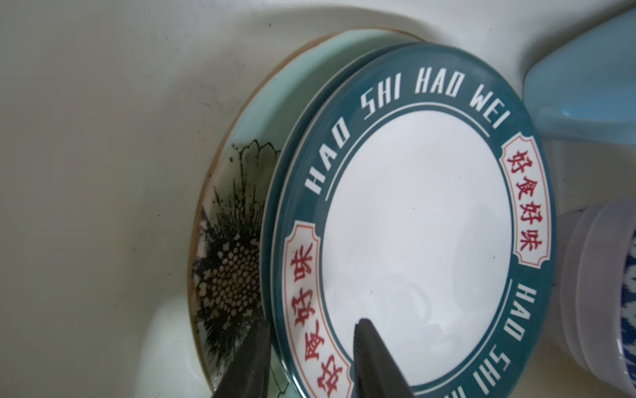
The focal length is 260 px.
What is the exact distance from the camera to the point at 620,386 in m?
0.163

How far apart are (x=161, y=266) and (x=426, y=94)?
13.3 cm

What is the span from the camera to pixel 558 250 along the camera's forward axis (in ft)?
0.594

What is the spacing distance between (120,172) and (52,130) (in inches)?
0.93

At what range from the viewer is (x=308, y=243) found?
3.95 inches

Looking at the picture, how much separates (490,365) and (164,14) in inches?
8.86

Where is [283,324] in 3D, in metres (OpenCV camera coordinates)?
(-0.012, 0.041, 0.096)

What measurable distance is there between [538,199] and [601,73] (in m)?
0.082

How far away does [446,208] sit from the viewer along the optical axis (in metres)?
0.144

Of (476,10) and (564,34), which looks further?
(564,34)

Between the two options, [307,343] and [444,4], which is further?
[444,4]

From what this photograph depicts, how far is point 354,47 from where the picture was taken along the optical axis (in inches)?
4.41

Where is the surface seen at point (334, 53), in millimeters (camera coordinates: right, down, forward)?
(7, -57, 109)

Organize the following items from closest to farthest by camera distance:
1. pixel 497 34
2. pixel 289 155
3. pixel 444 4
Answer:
pixel 289 155
pixel 444 4
pixel 497 34

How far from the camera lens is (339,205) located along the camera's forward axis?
0.111 m

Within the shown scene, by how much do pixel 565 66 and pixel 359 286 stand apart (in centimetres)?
19.7

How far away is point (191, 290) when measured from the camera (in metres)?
0.092

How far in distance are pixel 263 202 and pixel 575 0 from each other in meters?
0.201

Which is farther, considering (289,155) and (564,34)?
(564,34)

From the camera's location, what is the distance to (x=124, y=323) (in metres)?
0.105

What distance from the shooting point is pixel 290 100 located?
0.104 metres

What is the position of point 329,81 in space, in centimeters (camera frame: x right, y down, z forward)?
(0.4, -4.1, 9.8)

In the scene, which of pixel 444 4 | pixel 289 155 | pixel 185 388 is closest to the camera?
pixel 289 155
